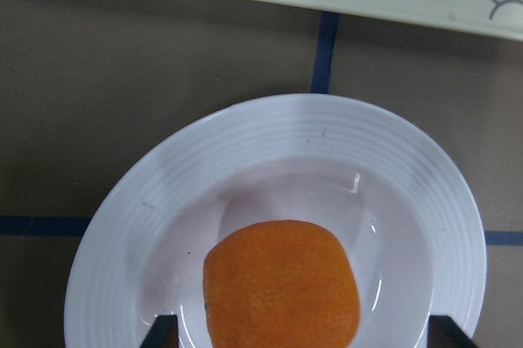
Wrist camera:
Is the round plate at x=334, y=163 within a radius of 0.2 m around the gripper fingertips?

yes

What is the remaining forward travel for the fingers to reach the orange at x=279, y=290?

About 0.031 m, forward only.

how much do we shift the wrist sideways to center the fingers on the orange at x=279, y=290

It comes to 0.007 m left.

